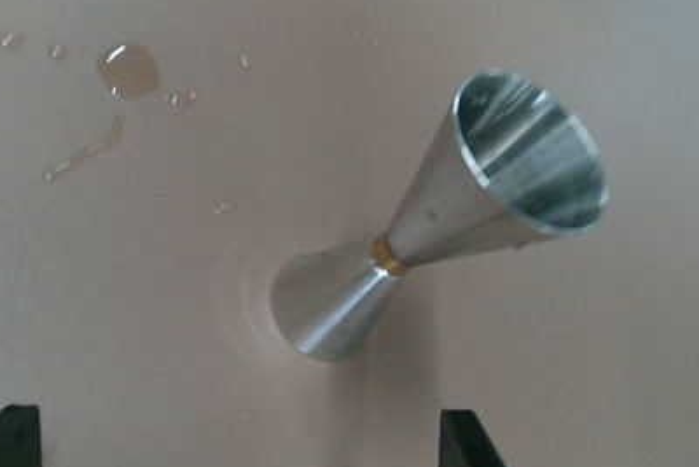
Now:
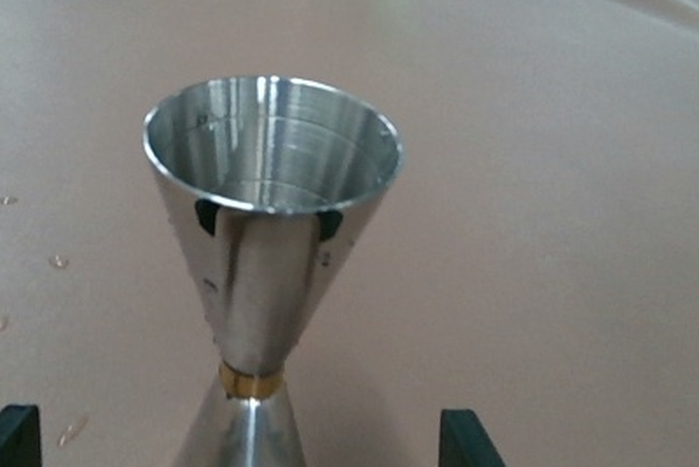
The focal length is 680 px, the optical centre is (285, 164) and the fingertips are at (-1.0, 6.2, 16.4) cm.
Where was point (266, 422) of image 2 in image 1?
[382, 288]
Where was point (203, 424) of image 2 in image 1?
[343, 264]
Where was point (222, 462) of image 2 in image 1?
[337, 291]
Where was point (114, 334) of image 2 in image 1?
[269, 146]
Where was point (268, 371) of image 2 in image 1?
[408, 263]
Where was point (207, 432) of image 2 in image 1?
[344, 271]
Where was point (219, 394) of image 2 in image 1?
[364, 254]
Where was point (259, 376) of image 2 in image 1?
[400, 262]
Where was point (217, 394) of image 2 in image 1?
[362, 252]
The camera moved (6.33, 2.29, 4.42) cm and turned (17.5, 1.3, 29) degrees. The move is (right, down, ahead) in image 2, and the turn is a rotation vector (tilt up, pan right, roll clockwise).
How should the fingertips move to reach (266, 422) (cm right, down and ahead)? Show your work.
In image 1: (382, 288)
Lens distortion: small
Without the rotation = (382, 288) rotated by (-17.5, -1.3, -29) degrees = (482, 444)
Disparity in x = 482 - 266 = 216 px
Pixels from centre = 482 - 285 = 197 px
Depth = (focal length · move right - pixels from centre · move ahead) / disparity = (680 · 6.33 - 197 · 4.42) / 216 = (4304.4 - 870.74) / 216 = 3433.66 / 216 = 15.9 cm
Right of the camera = (x - centre x) · depth / focal length = (266 - 285) · 15.9 / 680 = -0.4 cm
Down from the camera = (y - centre y) · depth / focal length = (422 - 164) · 15.9 / 680 = 6.0 cm
Offset = (right, down, depth) - fingertips = (-0.4, 6.0, 15.9) - (-1.0, 6.2, 16.4) = (0.6, -0.2, -0.5) cm
Between the fingers? yes
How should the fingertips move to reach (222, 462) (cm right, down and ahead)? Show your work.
In image 1: (337, 291)
Lens distortion: small
Without the rotation = (337, 291) rotated by (-17.5, -1.3, -29) degrees = (442, 472)
Disparity in x = 442 - 222 = 220 px
Pixels from centre = 442 - 285 = 157 px
Depth = (focal length · move right - pixels from centre · move ahead) / disparity = (680 · 6.33 - 157 · 4.42) / 220 = (4304.4 - 693.94) / 220 = 3610.46 / 220 = 16.4 cm
Right of the camera = (x - centre x) · depth / focal length = (222 - 285) · 16.4 / 680 = -1.5 cm
Down from the camera = (y - centre y) · depth / focal length = (462 - 164) · 16.4 / 680 = 7.2 cm
Offset = (right, down, depth) - fingertips = (-1.5, 7.2, 16.4) - (-1.0, 6.2, 16.4) = (-0.5, 1.0, 0.0) cm
Between the fingers? yes
